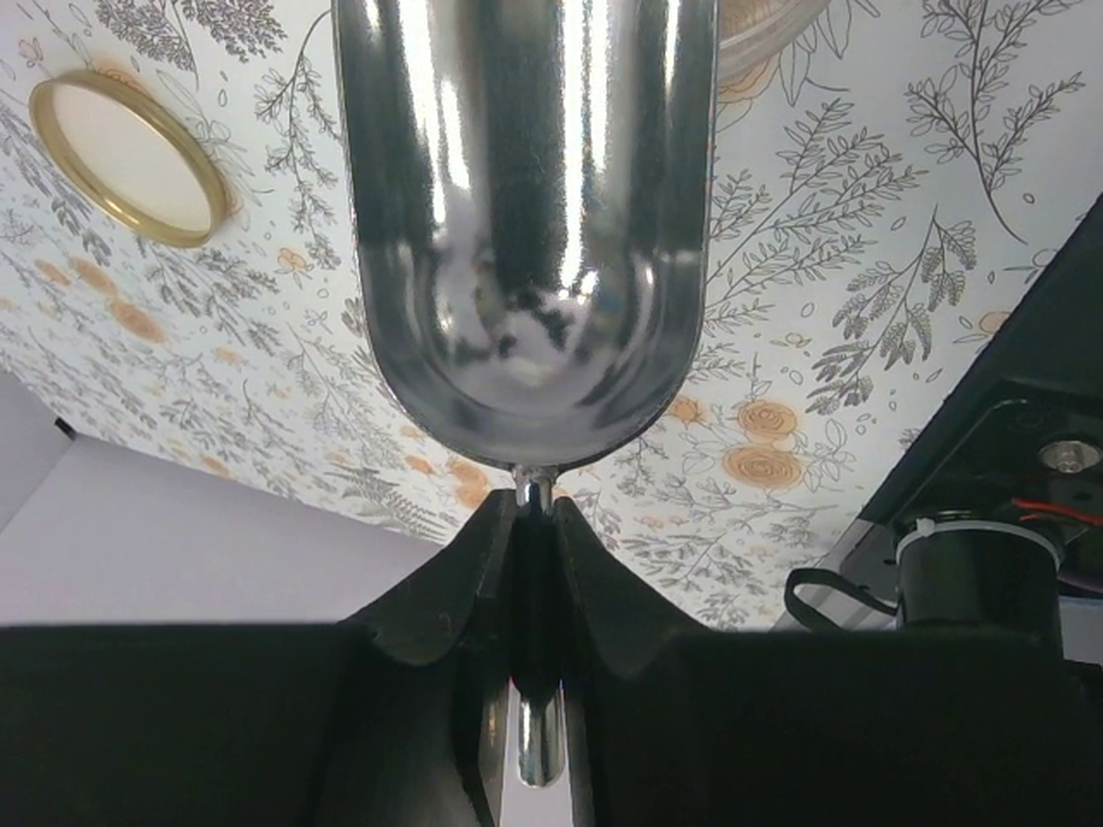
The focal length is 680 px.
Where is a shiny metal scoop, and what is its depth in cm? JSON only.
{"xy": [529, 136], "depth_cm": 10.0}
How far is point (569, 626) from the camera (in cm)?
8.6
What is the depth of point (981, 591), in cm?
27.7
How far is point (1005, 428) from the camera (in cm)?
26.7
